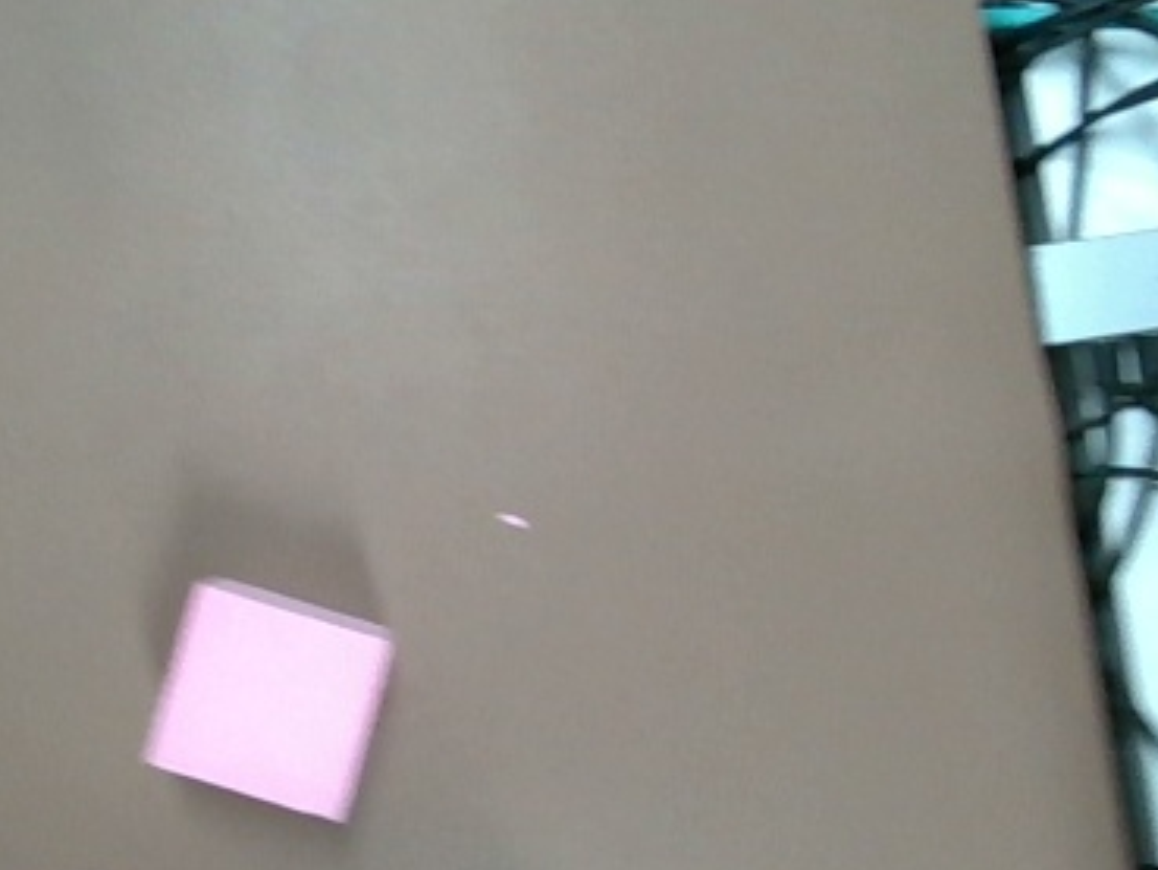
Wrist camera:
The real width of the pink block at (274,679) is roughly 6.6 centimeters.
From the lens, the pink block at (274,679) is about 38.4 centimeters away.
